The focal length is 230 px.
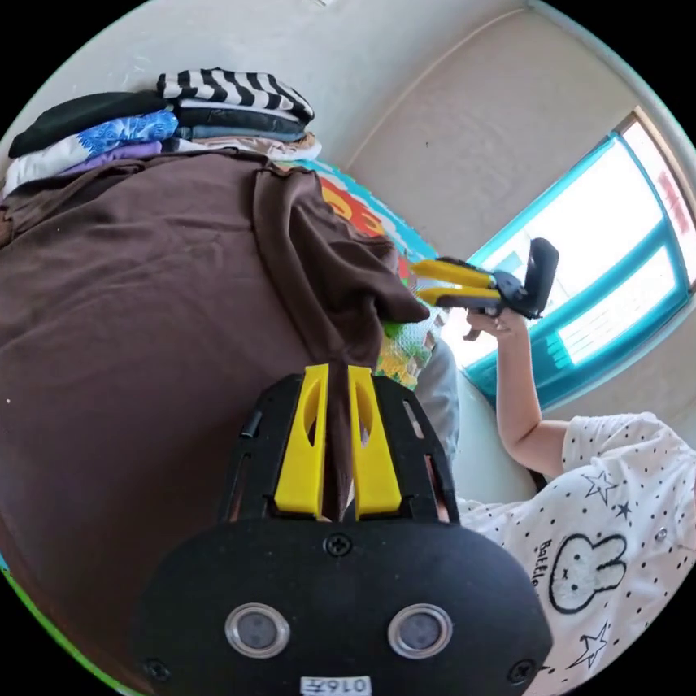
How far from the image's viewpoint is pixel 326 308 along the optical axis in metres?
0.283

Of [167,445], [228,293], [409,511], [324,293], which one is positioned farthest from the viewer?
[324,293]

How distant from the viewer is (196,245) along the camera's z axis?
22.9 cm

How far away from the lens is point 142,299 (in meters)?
0.171

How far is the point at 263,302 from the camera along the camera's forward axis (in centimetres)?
24.2

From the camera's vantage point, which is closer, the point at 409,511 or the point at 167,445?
the point at 409,511

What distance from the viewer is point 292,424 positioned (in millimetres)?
84

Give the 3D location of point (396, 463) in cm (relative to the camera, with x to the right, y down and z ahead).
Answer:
(1.6, 3.8, 7.0)

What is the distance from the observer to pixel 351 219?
51.1 cm

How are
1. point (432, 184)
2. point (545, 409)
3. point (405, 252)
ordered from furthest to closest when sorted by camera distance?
point (545, 409)
point (432, 184)
point (405, 252)

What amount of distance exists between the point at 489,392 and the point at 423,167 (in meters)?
1.962

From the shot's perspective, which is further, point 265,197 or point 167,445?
point 265,197

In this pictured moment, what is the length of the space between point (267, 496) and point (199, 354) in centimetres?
17.1

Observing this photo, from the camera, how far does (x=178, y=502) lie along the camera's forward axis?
0.116 metres

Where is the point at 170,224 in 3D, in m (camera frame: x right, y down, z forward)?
(-0.233, -0.169, 0.223)

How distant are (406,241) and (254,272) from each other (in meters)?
0.518

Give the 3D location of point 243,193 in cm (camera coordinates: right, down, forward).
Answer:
(-18.1, -27.4, 32.8)

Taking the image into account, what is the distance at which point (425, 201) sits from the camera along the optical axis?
1.352m

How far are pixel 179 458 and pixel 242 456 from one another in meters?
0.122

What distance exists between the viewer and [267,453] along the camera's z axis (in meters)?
0.071

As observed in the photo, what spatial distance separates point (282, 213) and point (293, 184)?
11.0 cm

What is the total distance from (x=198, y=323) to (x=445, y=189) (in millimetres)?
1682

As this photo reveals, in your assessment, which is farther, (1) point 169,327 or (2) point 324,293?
(2) point 324,293
